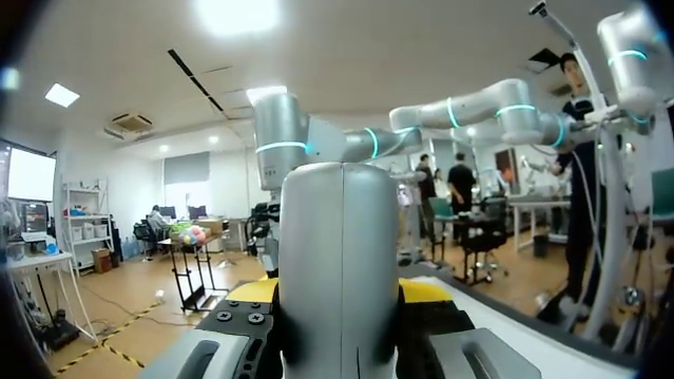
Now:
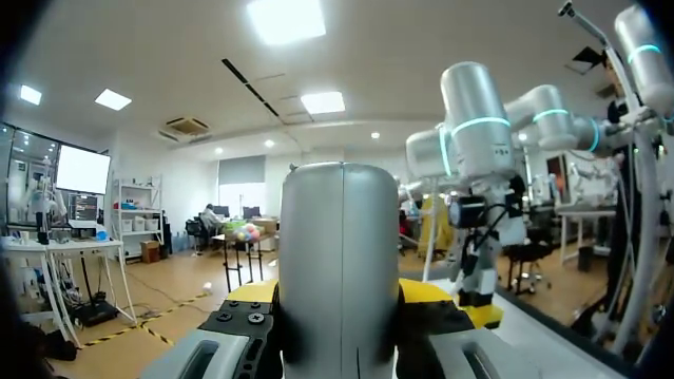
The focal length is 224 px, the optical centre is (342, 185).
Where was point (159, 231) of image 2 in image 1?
[109, 238]
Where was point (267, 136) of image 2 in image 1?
[211, 132]
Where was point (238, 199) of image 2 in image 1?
[185, 198]
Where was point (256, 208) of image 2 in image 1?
[203, 207]
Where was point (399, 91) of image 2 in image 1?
[346, 85]
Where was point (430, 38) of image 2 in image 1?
[383, 32]
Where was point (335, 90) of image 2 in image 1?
[281, 84]
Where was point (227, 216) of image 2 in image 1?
[173, 218]
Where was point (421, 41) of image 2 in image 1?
[373, 35]
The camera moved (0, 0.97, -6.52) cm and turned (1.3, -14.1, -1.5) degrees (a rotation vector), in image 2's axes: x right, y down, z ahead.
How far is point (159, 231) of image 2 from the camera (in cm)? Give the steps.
In image 1: (109, 238)
Lens distortion: too large to triangulate
Estimated depth ≈ 340.6 cm
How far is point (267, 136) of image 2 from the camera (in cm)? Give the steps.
In image 1: (211, 132)
Lens distortion: too large to triangulate
Estimated depth ≈ 432.8 cm
